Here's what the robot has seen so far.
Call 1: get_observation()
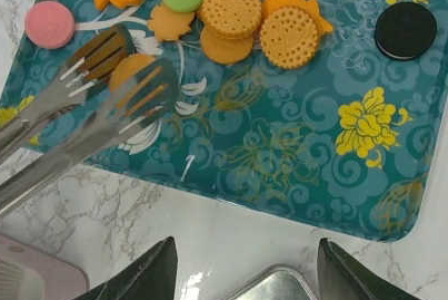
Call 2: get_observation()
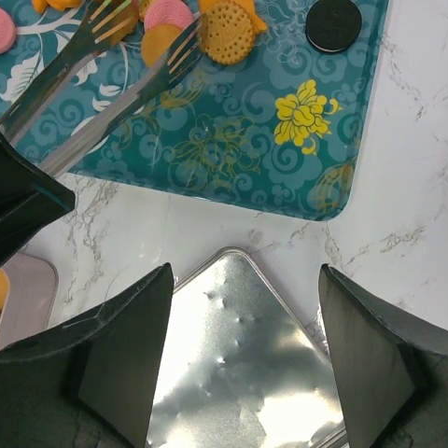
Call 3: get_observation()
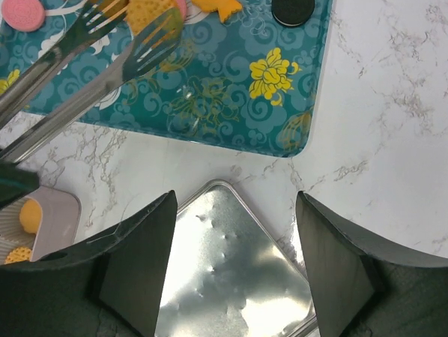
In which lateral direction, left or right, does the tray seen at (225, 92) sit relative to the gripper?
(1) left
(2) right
1
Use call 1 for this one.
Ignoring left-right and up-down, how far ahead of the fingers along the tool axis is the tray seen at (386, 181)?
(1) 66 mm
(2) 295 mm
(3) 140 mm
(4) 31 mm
3
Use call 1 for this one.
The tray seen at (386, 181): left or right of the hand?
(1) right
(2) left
1
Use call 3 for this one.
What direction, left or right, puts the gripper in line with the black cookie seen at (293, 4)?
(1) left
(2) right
2
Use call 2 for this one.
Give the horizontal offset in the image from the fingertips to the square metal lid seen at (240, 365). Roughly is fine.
Left: 5 mm
